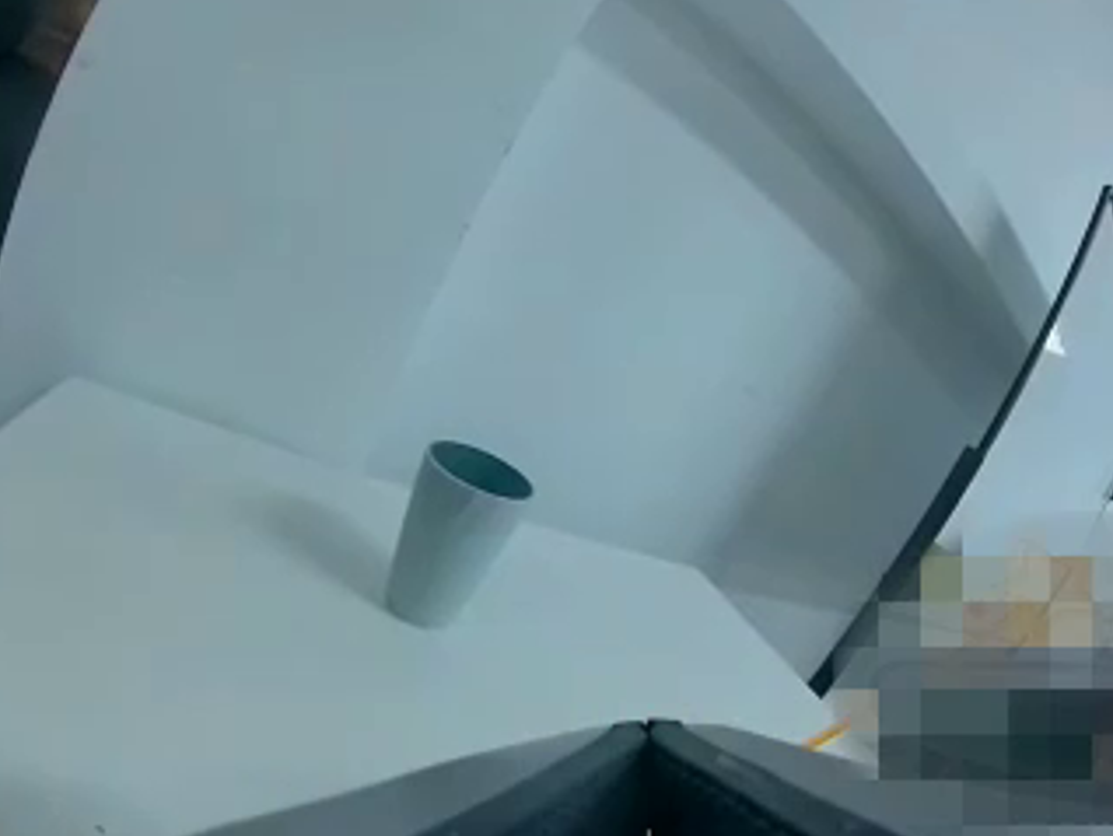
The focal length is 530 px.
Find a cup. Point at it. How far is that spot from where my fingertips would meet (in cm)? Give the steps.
Where the fingertips would meet: at (668, 715), depth ≈ 11.0 cm
Cup: at (456, 533), depth ≈ 32.2 cm
Forward = object depth - fingertip depth = 32.2 - 11.0 = 21.2 cm
Right of the fingertips ≈ -11.8 cm
Down from the fingertips ≈ -1.5 cm
Distance = sqrt(forward^2 + right^2 + down^2) = sqrt(21.2^2 + (-11.8)^2 + (-1.5)^2) = 24.3 cm
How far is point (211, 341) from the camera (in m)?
0.392
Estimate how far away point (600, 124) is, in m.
0.613
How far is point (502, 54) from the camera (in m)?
0.395
